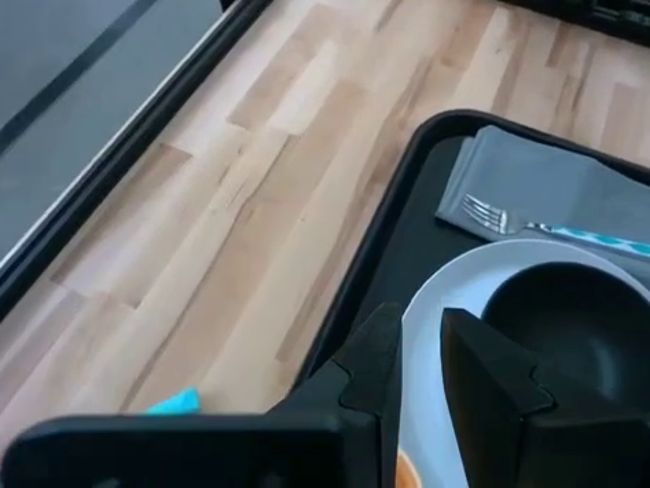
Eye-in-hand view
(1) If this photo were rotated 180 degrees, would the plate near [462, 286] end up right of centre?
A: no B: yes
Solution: A
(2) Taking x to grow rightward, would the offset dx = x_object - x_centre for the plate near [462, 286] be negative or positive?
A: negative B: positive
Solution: B
